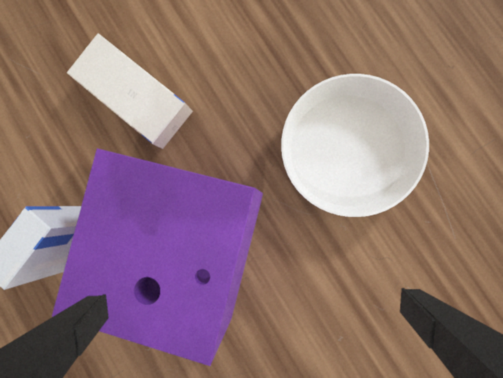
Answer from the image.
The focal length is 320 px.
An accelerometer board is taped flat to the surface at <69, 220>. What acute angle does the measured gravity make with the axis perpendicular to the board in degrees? 90
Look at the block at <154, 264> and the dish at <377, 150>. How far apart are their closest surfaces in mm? 20
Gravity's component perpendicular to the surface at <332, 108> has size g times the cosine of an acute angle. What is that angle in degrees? 0
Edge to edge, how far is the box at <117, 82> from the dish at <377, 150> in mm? 67
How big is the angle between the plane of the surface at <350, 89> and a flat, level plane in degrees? 67
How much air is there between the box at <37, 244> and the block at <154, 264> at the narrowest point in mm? 20
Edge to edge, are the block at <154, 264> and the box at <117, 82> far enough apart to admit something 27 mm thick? no
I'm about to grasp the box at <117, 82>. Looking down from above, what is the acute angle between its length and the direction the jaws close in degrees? 40
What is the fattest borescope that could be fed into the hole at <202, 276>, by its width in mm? 8
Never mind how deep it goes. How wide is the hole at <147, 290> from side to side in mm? 14
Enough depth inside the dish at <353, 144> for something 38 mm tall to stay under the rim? no
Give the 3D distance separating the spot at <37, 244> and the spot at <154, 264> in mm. 72
